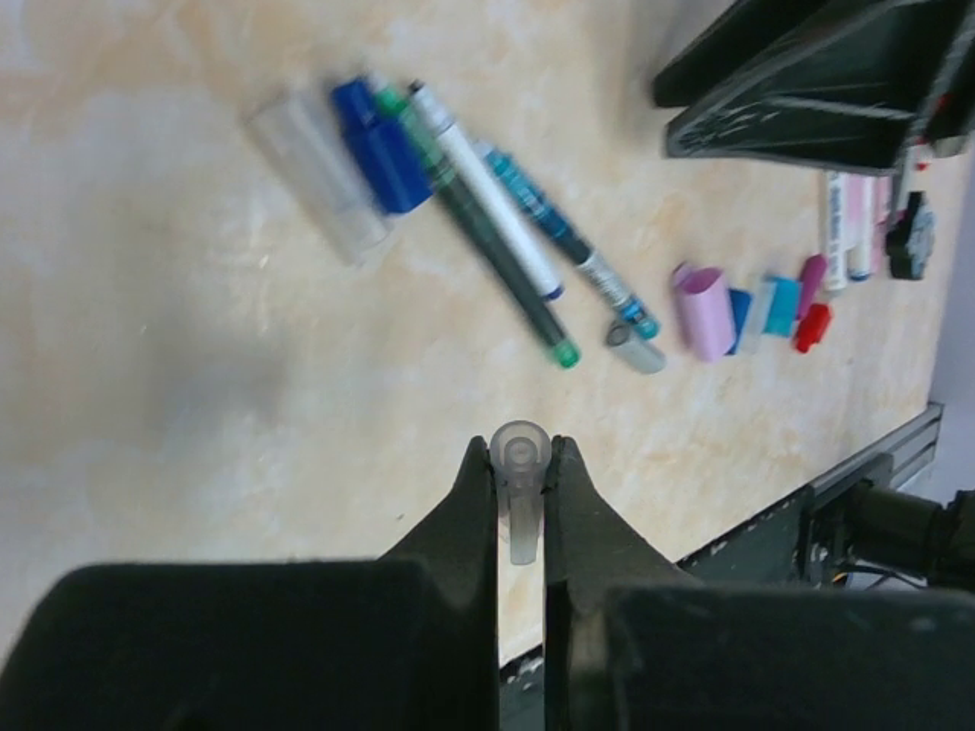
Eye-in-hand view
- How long is the blue cap seen at [377, 137] in actual size? Round it.
- 0.03 meters
- How long is the translucent pen cap seen at [291, 125] in actual size? Round it.
- 0.04 meters
- Check whether the width of the translucent pen cap seen at [291, 125] is under 0.04 meters. Return a boolean.
- true
- Tell me the distance from the viewpoint to the blue pen seen at [529, 197]. Round it.
- 0.21 meters
